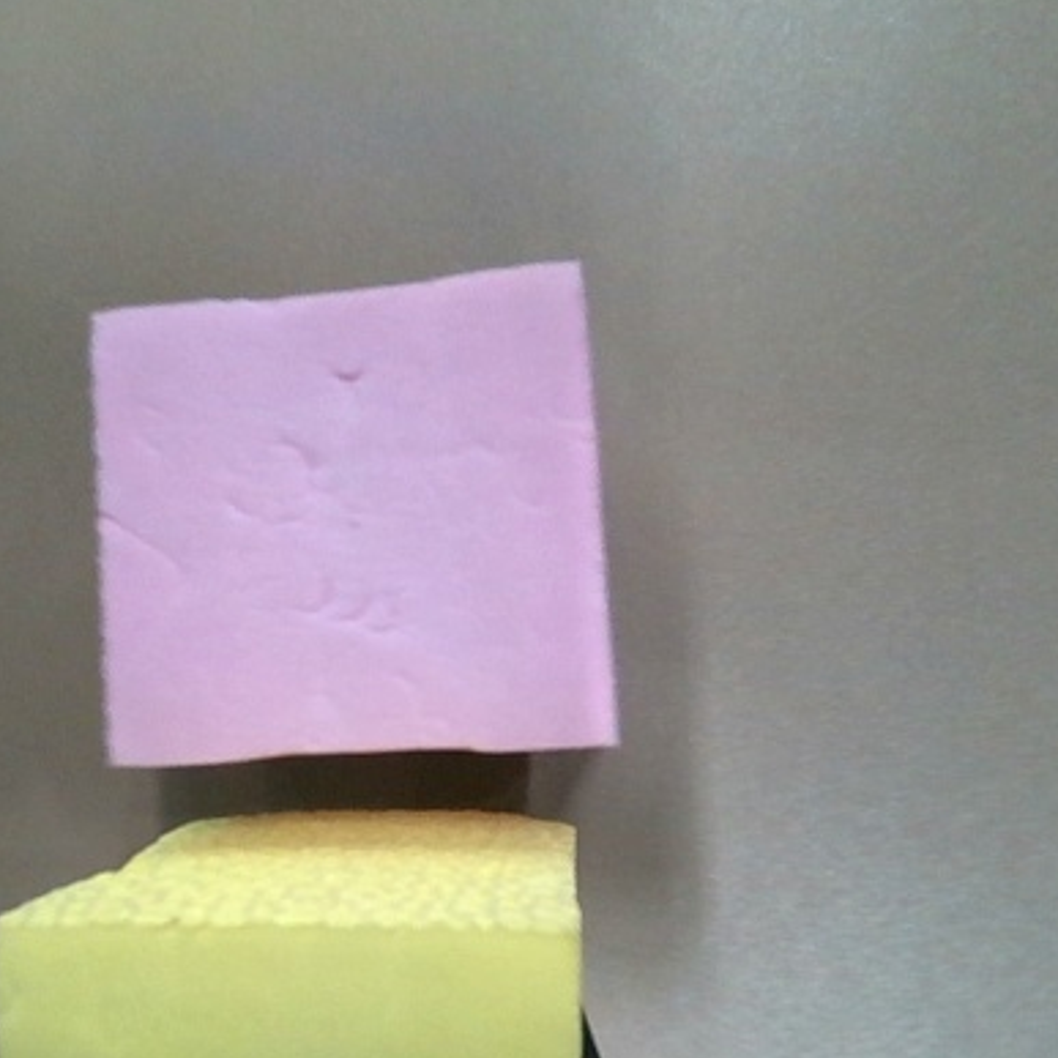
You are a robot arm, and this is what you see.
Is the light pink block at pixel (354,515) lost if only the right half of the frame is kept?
yes
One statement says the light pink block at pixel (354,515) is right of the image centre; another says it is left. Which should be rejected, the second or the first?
the first
